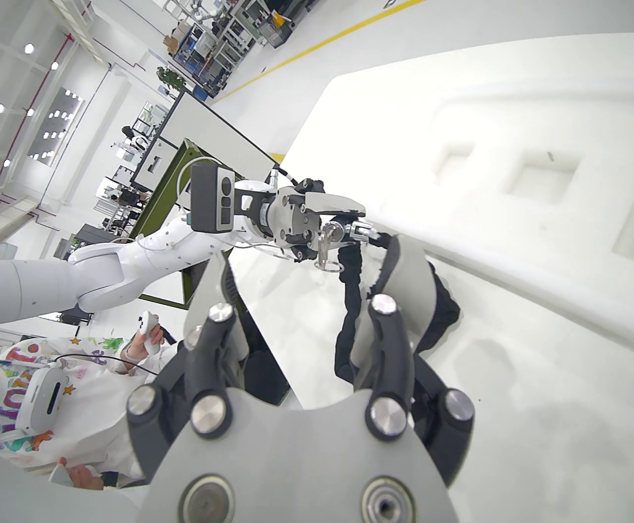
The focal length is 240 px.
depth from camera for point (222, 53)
roughly 4.669m
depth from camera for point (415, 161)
roughly 0.310m
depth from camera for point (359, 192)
roughly 0.411m
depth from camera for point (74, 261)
roughly 0.390m
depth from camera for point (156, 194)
roughly 1.010m
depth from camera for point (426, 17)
roughly 1.414m
